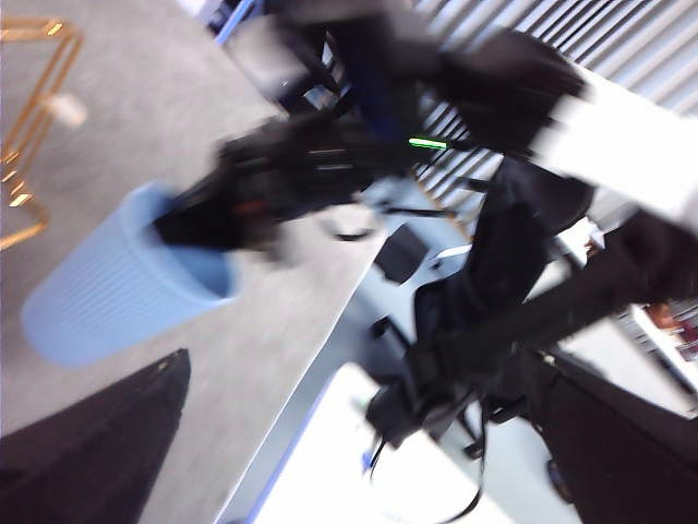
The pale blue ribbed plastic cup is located 202 mm from the end effector's fingertips.
